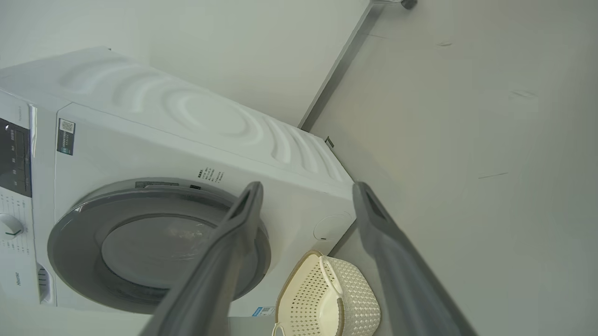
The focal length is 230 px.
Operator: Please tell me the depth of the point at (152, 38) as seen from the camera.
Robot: Maybe 794 mm.
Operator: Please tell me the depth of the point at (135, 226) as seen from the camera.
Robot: Maybe 484 mm.
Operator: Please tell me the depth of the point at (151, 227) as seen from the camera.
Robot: Maybe 494 mm.
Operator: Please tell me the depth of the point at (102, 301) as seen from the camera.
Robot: Maybe 557 mm.
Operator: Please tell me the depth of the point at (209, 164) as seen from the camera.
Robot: Maybe 458 mm.
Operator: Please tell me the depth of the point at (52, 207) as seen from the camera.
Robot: Maybe 430 mm.
